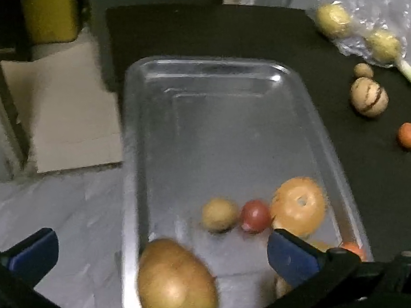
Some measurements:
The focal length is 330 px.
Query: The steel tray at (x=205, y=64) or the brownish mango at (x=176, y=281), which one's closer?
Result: the brownish mango
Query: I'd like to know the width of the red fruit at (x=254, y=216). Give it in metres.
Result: 0.025 meters
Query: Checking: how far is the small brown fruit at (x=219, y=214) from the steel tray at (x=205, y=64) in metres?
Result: 0.201 meters
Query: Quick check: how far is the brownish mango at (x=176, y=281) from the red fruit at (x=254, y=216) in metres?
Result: 0.097 meters
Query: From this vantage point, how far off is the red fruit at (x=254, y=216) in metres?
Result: 0.250 meters
